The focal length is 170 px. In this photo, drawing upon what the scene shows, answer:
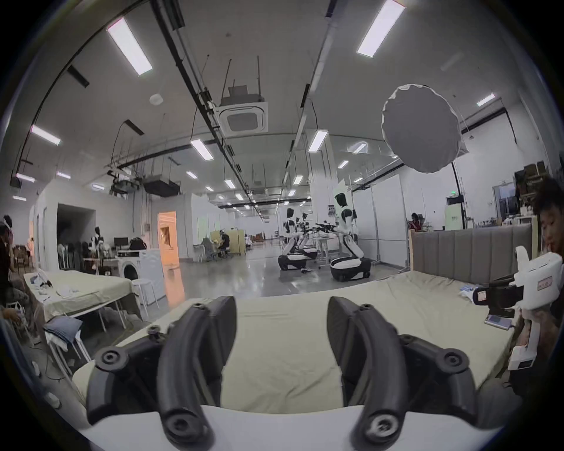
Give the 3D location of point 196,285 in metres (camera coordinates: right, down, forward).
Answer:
(-1.920, 1.326, 3.260)

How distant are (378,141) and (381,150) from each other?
2.423ft

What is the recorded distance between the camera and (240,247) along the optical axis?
26.024 ft

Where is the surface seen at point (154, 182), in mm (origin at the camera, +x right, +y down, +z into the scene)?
(-5018, -1727, 5199)

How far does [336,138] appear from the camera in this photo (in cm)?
710.6

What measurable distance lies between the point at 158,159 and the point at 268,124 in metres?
5.602

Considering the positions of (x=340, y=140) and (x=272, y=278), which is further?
(x=340, y=140)

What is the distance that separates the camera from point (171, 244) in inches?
266.86

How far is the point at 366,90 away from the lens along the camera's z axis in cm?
382.0

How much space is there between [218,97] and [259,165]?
493.4 cm

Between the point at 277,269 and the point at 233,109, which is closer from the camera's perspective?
the point at 233,109

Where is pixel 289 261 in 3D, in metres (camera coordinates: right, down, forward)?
(0.182, 0.886, 4.088)

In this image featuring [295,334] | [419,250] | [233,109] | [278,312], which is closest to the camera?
[295,334]

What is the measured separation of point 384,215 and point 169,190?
7.899 metres

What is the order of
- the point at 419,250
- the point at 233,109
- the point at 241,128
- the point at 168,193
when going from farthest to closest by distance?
the point at 168,193 → the point at 241,128 → the point at 233,109 → the point at 419,250

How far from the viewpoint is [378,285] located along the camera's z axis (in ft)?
3.524

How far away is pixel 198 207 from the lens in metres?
7.427

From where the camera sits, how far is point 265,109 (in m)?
2.702

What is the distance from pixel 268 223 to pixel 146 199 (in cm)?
627.6

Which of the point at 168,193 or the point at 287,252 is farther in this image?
the point at 168,193

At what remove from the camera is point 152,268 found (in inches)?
82.33

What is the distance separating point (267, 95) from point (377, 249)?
18.111 ft

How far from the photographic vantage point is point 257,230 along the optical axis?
331.81 inches
